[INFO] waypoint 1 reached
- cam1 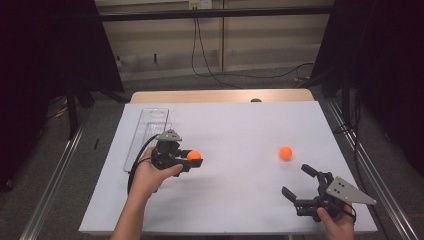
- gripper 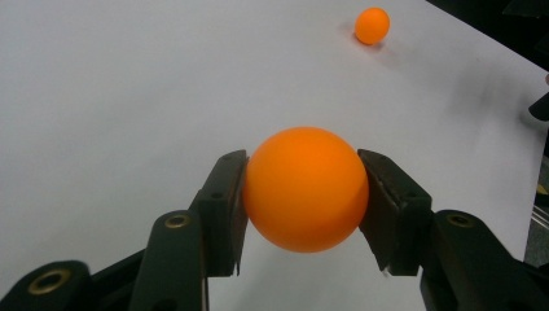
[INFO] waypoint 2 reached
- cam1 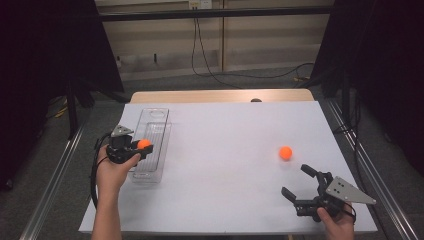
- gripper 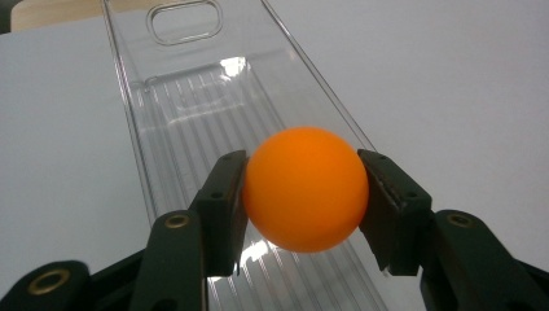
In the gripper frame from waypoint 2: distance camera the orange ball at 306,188 Looks like 67 mm.
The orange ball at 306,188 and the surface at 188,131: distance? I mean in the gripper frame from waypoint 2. It comes to 168 mm.
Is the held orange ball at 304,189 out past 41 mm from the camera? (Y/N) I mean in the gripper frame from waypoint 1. Y
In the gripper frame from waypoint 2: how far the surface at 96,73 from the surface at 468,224 The distance is about 282 mm.
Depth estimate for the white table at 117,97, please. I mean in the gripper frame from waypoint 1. The white table at 117,97 sits about 224 mm away.
